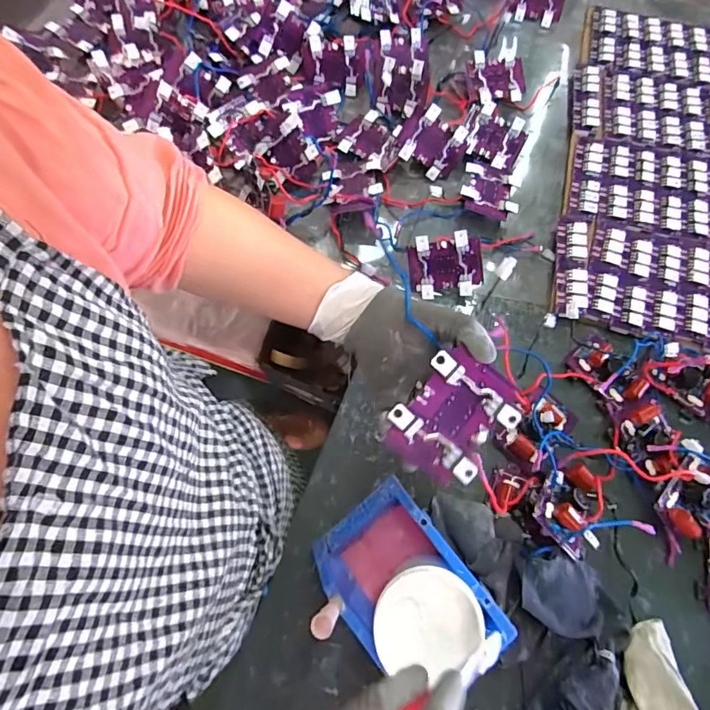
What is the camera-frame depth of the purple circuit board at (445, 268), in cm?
64.3
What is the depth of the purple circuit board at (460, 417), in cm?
37.0
